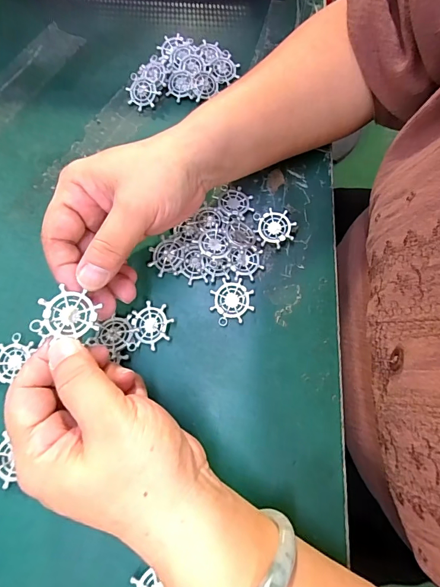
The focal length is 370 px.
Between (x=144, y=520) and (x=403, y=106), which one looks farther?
(x=403, y=106)

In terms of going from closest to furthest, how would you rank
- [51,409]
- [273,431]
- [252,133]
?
[51,409] → [252,133] → [273,431]

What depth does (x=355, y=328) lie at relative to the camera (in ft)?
0.959

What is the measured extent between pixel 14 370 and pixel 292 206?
233 millimetres

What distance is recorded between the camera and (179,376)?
0.886 feet

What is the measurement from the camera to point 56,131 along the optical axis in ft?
1.016

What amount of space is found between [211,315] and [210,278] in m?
0.027

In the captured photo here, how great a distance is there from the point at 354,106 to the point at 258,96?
3.03 inches

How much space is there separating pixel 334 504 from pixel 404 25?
0.307 m

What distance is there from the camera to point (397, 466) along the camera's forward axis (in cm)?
20.3

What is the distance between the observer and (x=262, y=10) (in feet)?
1.071

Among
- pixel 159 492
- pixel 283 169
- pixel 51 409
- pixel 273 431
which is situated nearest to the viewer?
pixel 159 492

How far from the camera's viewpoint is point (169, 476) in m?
0.183

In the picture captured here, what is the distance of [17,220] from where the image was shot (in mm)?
295

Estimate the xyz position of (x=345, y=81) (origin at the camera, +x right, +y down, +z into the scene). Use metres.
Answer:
(0.091, -0.154, 0.238)

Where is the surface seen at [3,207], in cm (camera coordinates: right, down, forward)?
(-17.5, -7.2, 29.9)

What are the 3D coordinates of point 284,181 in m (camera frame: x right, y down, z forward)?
(0.054, -0.096, 0.292)

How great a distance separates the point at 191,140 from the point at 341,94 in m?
0.120

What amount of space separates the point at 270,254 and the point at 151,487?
0.551 feet

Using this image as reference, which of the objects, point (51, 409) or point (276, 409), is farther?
point (276, 409)

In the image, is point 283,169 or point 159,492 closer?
point 159,492

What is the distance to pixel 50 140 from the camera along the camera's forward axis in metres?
0.308

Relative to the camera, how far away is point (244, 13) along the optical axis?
1.072 ft
